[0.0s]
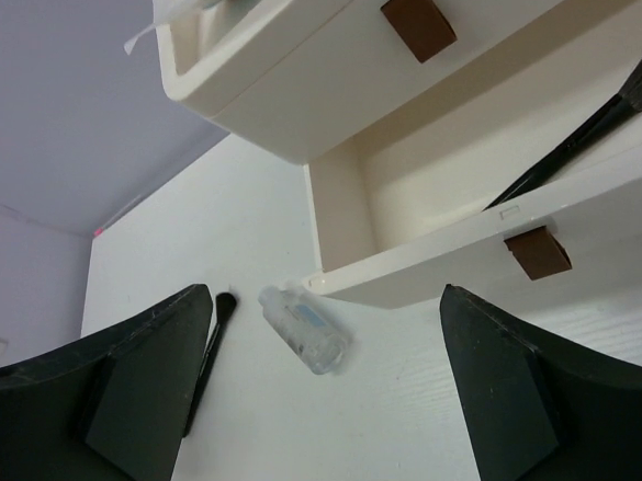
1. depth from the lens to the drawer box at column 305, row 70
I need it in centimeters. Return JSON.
{"result_cm": 22.0}
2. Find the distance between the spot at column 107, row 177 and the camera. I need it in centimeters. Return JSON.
{"result_cm": 80.3}
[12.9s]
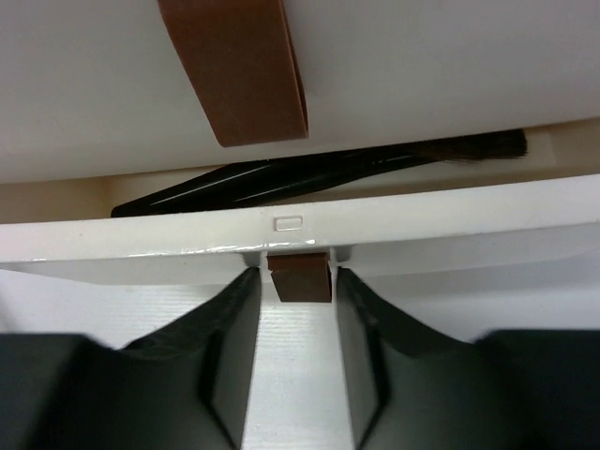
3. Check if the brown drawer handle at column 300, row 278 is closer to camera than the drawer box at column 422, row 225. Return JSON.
{"result": false}
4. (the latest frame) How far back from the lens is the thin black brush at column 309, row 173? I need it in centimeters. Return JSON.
{"result_cm": 17.3}
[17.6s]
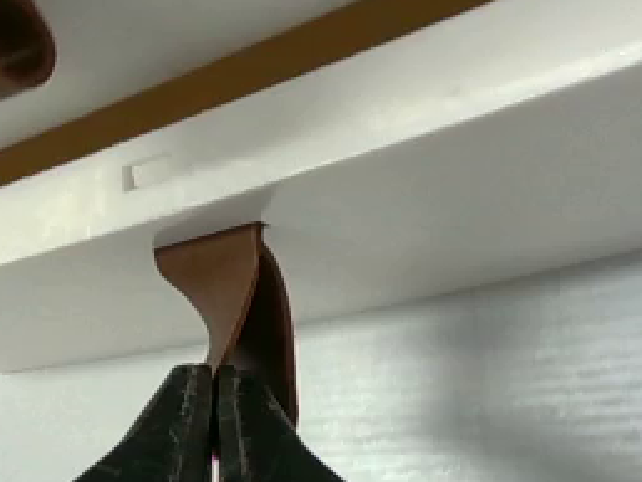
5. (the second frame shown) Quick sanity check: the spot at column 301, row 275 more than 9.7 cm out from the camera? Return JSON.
{"result": true}
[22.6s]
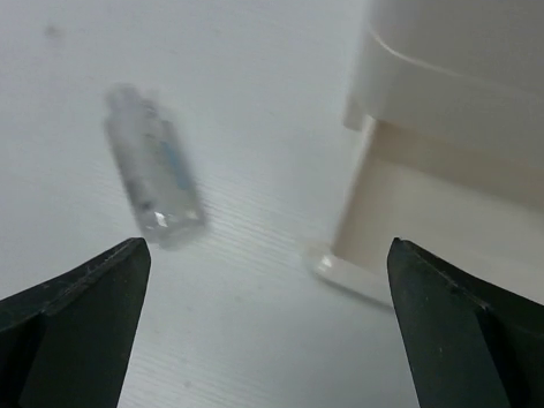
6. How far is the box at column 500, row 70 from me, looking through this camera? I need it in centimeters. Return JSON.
{"result_cm": 17.3}
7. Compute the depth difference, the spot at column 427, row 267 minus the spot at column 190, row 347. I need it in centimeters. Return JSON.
{"result_cm": -20.9}
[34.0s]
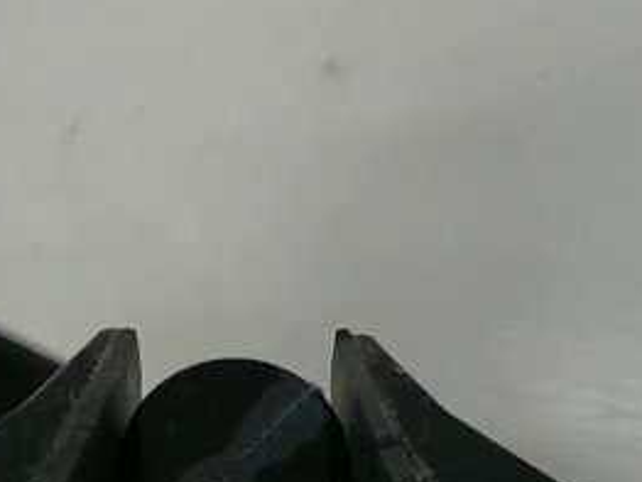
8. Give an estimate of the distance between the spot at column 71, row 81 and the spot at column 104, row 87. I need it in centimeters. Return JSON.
{"result_cm": 3.4}
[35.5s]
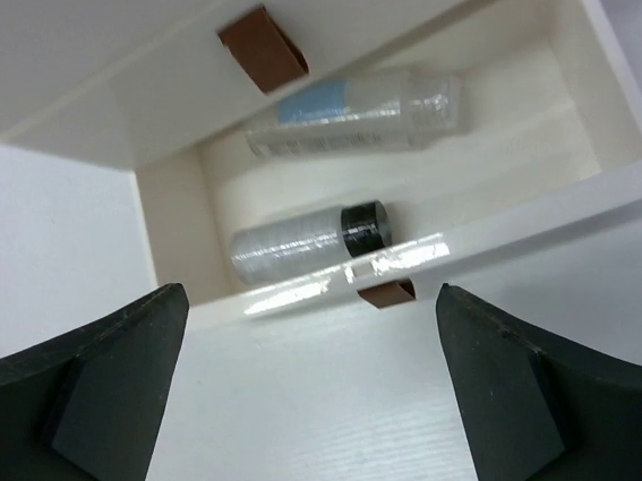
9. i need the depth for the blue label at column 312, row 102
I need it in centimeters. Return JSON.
{"result_cm": 24.6}
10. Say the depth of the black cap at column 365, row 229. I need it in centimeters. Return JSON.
{"result_cm": 23.4}
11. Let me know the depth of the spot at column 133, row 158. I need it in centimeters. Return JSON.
{"result_cm": 23.9}
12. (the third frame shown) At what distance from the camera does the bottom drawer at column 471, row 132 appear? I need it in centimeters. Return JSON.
{"result_cm": 11.8}
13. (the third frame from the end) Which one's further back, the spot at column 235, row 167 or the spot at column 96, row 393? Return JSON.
{"result": "spot at column 235, row 167"}
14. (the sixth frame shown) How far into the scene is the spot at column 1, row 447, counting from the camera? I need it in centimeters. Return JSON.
{"result_cm": 6.2}
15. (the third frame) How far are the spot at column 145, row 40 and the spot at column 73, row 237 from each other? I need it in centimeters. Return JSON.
{"result_cm": 3.3}
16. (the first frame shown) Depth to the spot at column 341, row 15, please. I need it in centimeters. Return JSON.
{"result_cm": 19.4}
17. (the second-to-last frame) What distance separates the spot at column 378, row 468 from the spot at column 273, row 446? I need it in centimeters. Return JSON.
{"result_cm": 2.7}
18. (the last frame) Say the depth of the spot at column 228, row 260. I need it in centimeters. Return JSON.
{"result_cm": 30.1}
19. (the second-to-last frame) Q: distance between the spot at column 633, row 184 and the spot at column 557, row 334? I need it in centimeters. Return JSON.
{"result_cm": 6.0}
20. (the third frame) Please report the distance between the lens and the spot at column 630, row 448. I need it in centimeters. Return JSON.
{"result_cm": 17.1}
